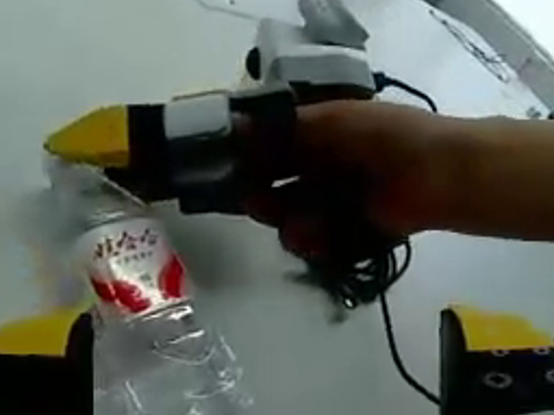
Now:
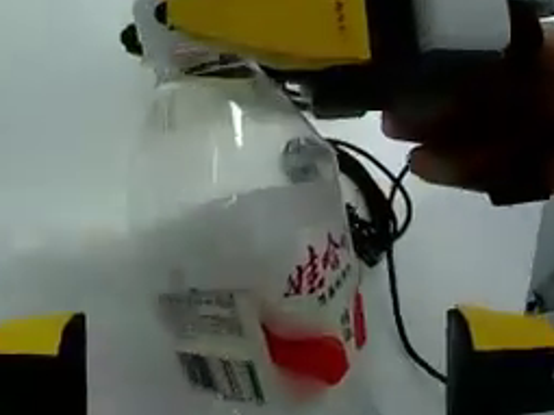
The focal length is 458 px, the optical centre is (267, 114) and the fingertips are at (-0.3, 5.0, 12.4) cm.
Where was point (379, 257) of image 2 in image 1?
[370, 299]
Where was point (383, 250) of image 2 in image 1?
[377, 293]
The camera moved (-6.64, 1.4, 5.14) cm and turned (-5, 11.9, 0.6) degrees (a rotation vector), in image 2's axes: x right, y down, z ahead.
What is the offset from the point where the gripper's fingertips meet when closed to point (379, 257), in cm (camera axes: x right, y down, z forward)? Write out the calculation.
Same point in image 1: (370, 299)
Lens distortion: significant, but it mostly cancels in the depth
Corrected for the turn = (370, 299) rotated by (5, -11.9, -0.6) degrees = (273, 250)
Parallax in x = 273 - 379 = -106 px
Pixels from centre = 273 - 267 = 6 px
Depth = (focal length * move right - pixels from centre * move ahead) / parallax = (458 * (-6.64) - 6 * 5.14) / (-106) = (-3041.12 - 30.84) / (-106) = -3071.96 / (-106) = 29.0 cm
Right of the camera ≈ 7.5 cm
Down from the camera ≈ 9.6 cm
From the fingertips = (right, down, depth) - fingertips = (7.5, 9.6, 29.0) - (-0.3, 5.0, 12.4) = (7.8, 4.6, 16.6) cm
Between the fingers? no
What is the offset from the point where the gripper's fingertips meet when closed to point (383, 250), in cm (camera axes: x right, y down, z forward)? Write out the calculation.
Same point in image 1: (377, 293)
Lens distortion: significant, but it mostly cancels in the depth
Corrected for the turn = (377, 293) rotated by (5, -11.9, -0.6) degrees = (280, 243)
Parallax in x = 280 - 383 = -103 px
Pixels from centre = 280 - 267 = 13 px
Depth = (focal length * move right - pixels from centre * move ahead) / parallax = (458 * (-6.64) - 13 * 5.14) / (-103) = (-3041.12 - 66.82) / (-103) = -3107.94 / (-103) = 30.2 cm
Right of the camera ≈ 8.1 cm
Down from the camera ≈ 9.5 cm
From the fingertips = (right, down, depth) - fingertips = (8.1, 9.5, 30.2) - (-0.3, 5.0, 12.4) = (8.4, 4.5, 17.8) cm
Between the fingers? no
